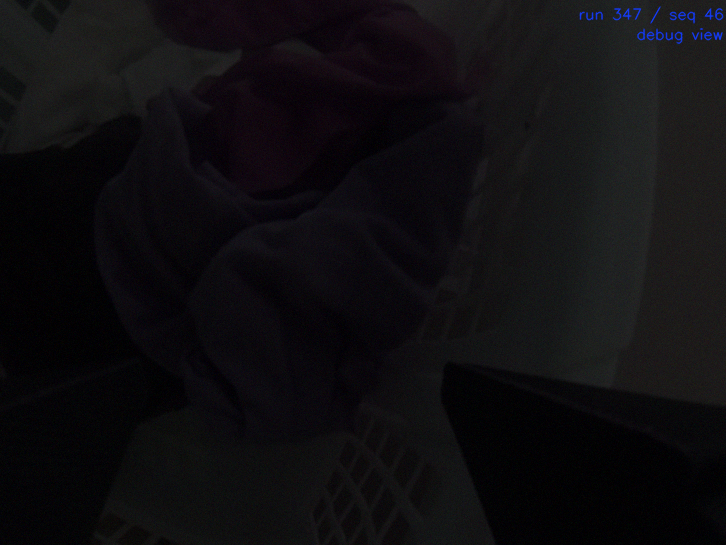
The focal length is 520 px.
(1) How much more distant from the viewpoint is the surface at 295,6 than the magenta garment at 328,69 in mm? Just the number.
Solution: 102
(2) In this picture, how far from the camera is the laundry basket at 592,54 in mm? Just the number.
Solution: 137
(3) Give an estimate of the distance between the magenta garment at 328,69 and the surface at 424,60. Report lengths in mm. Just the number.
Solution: 51
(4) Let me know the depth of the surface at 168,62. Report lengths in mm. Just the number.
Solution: 344
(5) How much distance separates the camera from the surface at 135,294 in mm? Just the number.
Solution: 232
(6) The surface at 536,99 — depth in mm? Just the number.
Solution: 170
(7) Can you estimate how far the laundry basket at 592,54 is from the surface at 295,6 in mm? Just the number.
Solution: 284
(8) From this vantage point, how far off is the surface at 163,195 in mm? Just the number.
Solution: 224
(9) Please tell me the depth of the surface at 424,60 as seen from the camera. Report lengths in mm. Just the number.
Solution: 255
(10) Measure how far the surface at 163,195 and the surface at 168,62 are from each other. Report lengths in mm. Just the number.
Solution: 179
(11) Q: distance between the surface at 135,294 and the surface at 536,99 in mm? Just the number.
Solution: 197
